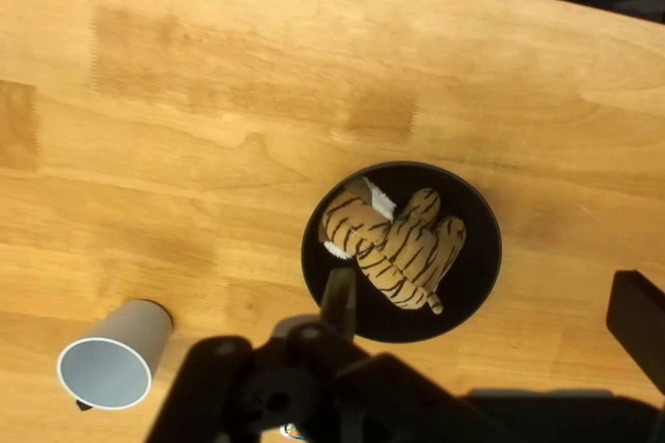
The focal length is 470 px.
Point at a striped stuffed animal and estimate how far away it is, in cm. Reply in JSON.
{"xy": [412, 252], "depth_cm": 37.4}
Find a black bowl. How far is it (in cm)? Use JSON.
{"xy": [476, 259], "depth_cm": 44.2}
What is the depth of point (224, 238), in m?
0.46
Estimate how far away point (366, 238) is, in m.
0.38
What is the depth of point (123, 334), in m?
0.42
